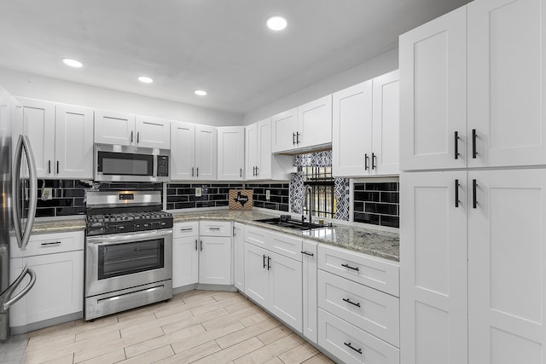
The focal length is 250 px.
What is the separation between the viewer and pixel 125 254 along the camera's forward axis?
275 cm

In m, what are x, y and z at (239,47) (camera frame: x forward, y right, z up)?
(2.27, -0.30, 1.20)

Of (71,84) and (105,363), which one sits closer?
(105,363)

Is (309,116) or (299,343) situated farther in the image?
(309,116)

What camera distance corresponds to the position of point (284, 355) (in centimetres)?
203

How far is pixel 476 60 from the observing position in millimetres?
1227

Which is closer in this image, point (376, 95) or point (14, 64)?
point (376, 95)

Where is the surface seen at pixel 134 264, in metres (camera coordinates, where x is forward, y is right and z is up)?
(2.80, -1.52, -0.91)

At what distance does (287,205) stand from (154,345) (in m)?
2.10

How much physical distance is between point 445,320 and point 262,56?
2435 millimetres

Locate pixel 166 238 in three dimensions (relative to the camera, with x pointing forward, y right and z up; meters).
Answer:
(2.99, -1.25, -0.66)

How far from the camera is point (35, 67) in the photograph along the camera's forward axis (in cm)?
267

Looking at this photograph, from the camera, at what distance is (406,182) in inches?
59.3

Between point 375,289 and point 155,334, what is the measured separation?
6.48 ft

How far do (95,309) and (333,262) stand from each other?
2.39 meters

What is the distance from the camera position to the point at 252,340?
223 centimetres

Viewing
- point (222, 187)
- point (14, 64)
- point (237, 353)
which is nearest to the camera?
point (237, 353)

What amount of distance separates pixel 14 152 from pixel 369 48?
8.95 ft

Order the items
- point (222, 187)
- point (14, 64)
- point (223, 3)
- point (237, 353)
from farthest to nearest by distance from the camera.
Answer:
point (222, 187) > point (14, 64) > point (237, 353) > point (223, 3)

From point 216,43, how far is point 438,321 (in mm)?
2535

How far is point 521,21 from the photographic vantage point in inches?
43.4

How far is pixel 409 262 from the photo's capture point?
148 centimetres

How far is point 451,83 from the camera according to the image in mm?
1312
